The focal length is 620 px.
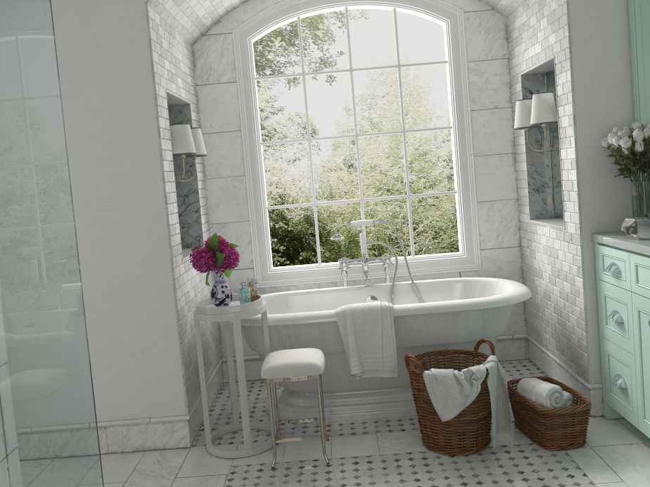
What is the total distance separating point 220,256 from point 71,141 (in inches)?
45.4

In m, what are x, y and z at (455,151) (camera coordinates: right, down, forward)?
(1.04, -0.74, 4.94)

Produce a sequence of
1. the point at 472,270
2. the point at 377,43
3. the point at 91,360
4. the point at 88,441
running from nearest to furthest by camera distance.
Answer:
the point at 88,441 → the point at 91,360 → the point at 472,270 → the point at 377,43

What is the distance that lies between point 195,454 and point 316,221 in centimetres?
201

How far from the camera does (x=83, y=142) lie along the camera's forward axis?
3.75m

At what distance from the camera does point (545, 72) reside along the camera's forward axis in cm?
456

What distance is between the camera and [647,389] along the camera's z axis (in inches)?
130

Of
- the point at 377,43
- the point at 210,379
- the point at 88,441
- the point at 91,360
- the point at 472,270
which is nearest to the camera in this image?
the point at 88,441

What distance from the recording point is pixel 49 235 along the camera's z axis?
2.36m

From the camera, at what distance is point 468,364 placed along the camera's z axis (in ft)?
12.7

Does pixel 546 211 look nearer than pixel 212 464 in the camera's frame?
No

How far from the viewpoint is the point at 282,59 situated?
32.2ft

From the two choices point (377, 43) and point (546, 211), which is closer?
point (546, 211)

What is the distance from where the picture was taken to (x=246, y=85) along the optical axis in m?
4.88

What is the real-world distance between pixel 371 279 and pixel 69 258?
2535 mm

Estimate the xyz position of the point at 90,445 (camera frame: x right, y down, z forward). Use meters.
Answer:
(-0.97, 0.83, 2.61)

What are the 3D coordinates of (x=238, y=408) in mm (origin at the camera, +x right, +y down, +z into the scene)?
(-624, 1194, 4551)

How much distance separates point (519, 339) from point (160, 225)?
3030 millimetres

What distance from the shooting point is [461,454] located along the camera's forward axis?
11.6ft

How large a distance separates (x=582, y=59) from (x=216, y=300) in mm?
2642

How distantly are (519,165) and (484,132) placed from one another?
374 millimetres

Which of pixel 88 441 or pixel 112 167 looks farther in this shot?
pixel 112 167

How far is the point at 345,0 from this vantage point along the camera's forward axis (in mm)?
4806
